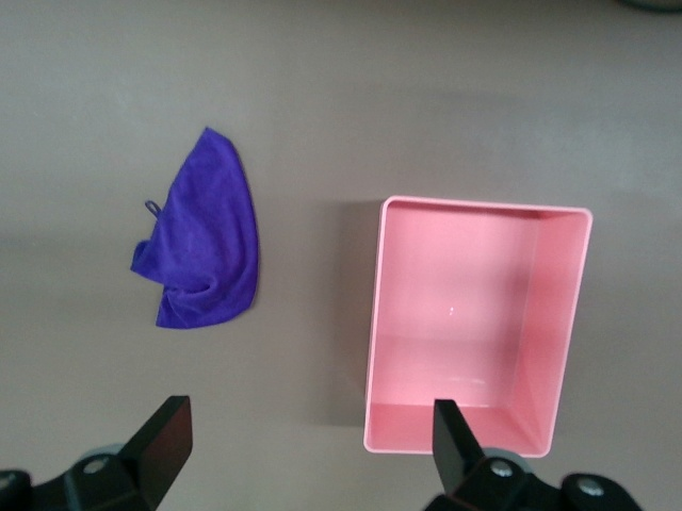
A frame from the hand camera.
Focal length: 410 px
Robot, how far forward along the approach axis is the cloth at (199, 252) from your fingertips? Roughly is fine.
~0.38 meters
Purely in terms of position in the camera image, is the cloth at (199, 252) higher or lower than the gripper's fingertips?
higher
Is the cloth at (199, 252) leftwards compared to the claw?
yes
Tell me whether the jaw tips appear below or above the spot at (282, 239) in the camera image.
below
